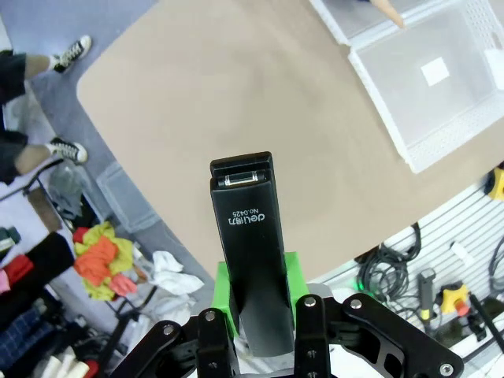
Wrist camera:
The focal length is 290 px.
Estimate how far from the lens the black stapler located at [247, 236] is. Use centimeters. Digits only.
12.8
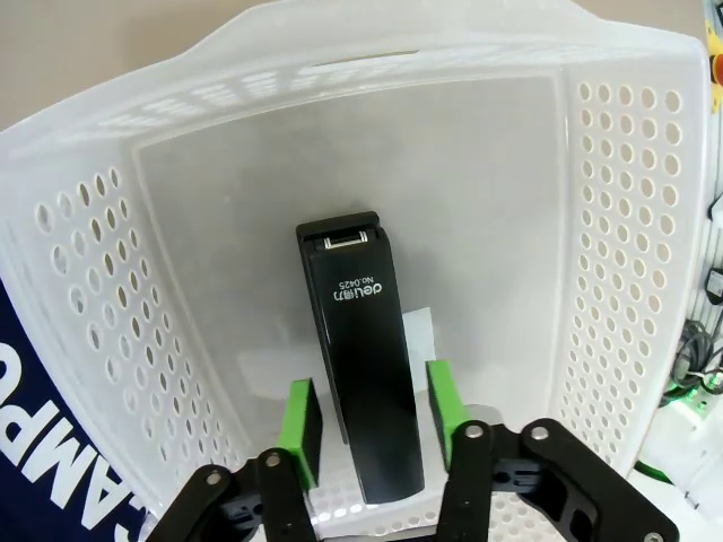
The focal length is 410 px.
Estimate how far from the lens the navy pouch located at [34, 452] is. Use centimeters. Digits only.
13.1
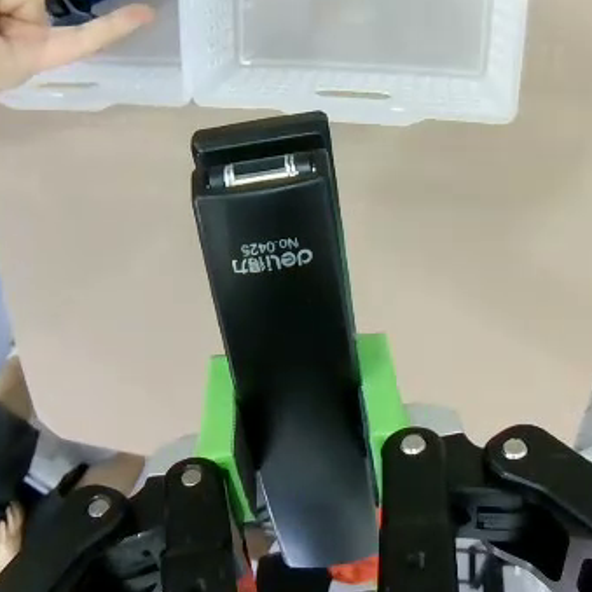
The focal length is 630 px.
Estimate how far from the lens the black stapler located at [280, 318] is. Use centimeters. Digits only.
13.1
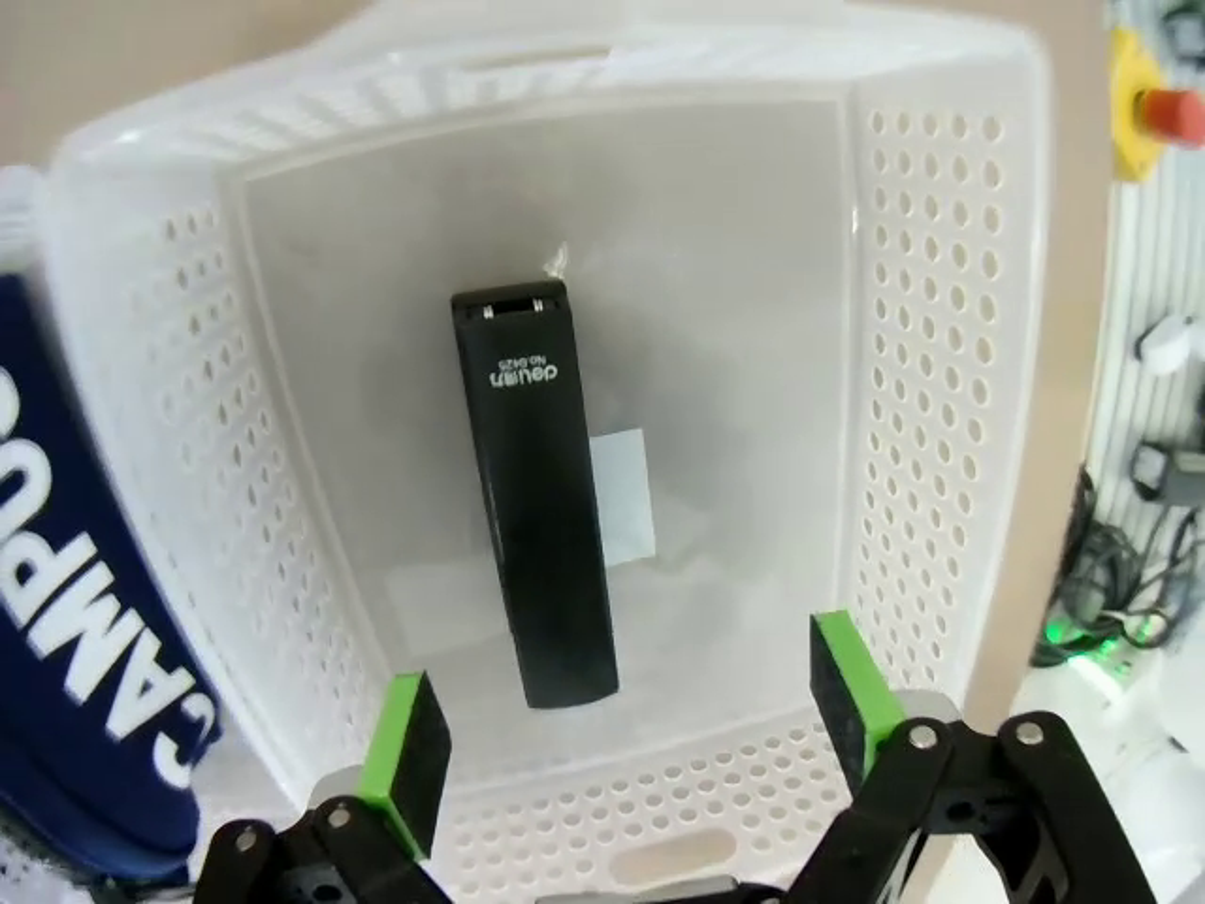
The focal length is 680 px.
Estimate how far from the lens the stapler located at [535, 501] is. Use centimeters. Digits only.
19.1
